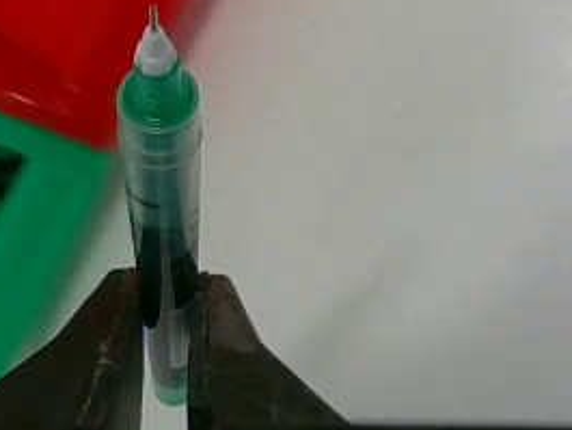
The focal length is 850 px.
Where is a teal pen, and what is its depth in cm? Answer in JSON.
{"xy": [158, 96], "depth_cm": 10.6}
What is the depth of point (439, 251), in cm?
28.6
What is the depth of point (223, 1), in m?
0.320
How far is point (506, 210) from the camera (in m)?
0.277
